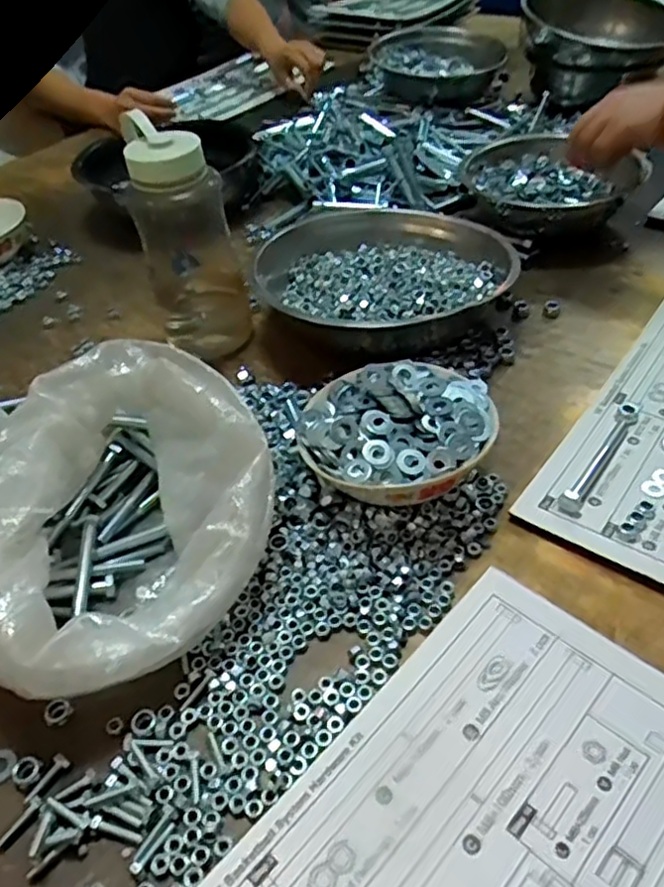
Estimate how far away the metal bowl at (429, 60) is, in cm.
104.6
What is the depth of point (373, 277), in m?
0.639
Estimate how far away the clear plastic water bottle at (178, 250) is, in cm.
63.2
